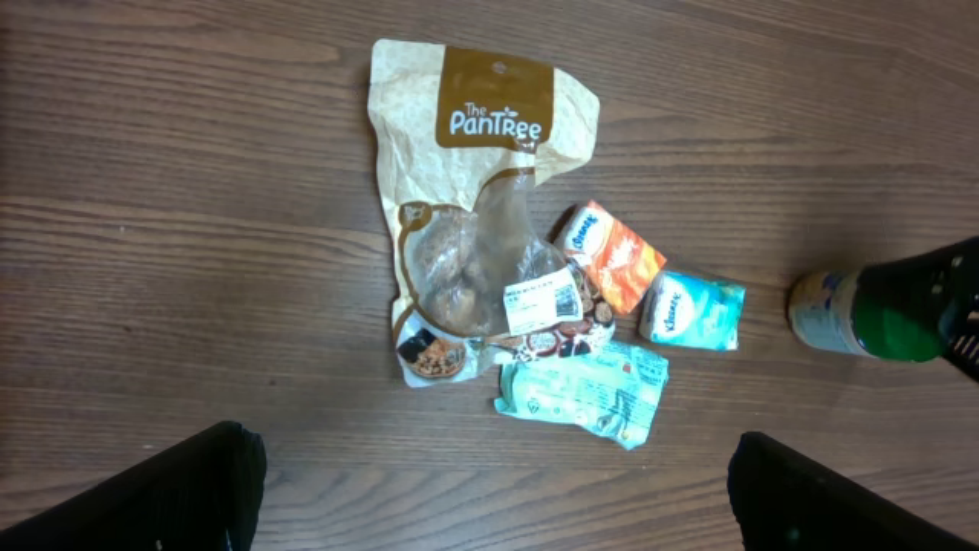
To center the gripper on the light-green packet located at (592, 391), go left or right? With the gripper as reference, the light-green packet located at (592, 391) sits to the right.
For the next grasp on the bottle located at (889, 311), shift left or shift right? The bottle located at (889, 311) lies to the gripper's right.
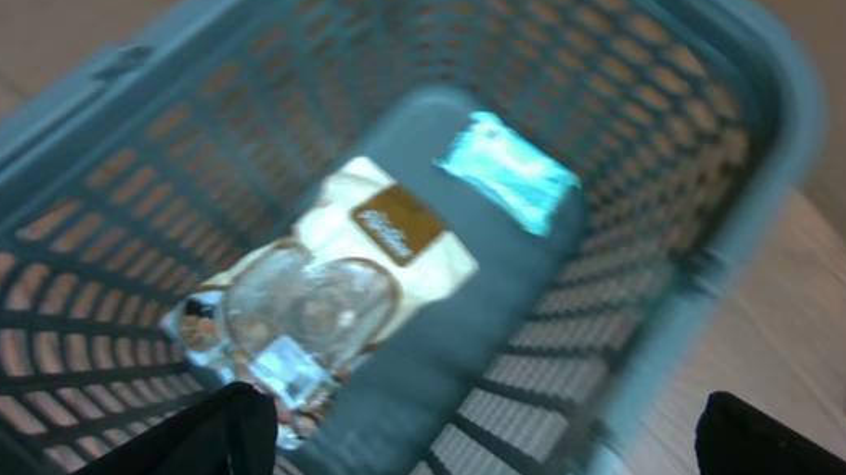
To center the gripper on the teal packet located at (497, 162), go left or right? With the gripper as reference, the teal packet located at (497, 162) sits to the right.
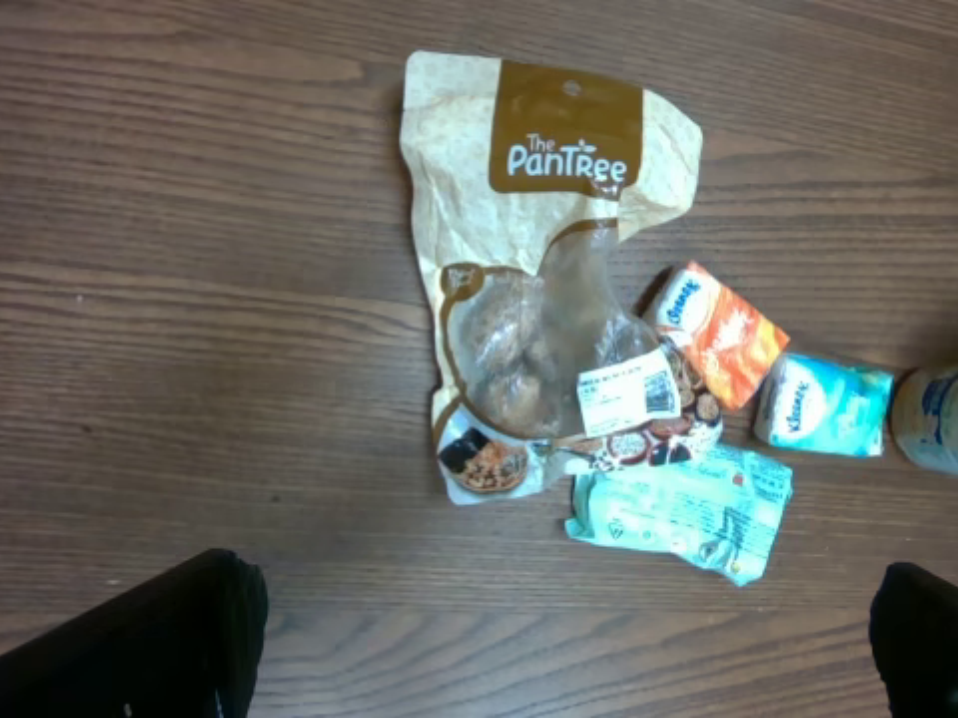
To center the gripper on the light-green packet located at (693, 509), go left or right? With the gripper as reference, the light-green packet located at (693, 509) sits to the right.
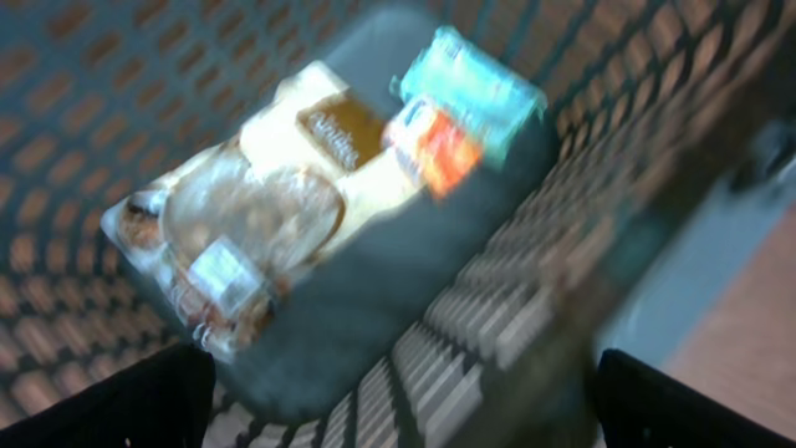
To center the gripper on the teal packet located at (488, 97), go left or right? With the gripper as reference, the teal packet located at (488, 97) sits to the right.
